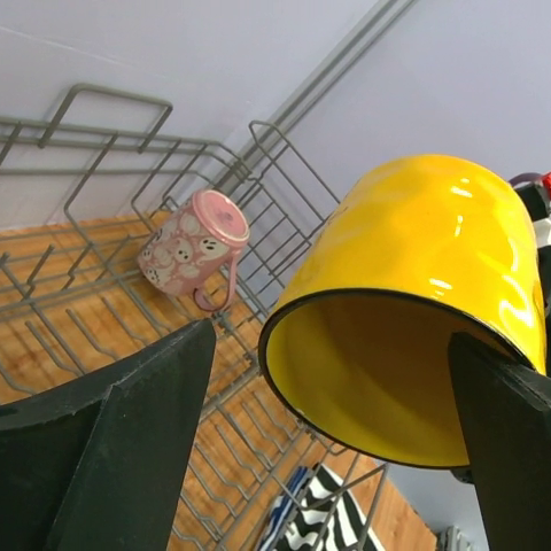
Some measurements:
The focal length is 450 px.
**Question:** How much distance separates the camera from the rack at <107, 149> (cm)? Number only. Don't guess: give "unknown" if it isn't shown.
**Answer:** 48.7

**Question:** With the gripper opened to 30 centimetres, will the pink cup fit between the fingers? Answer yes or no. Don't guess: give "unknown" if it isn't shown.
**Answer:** yes

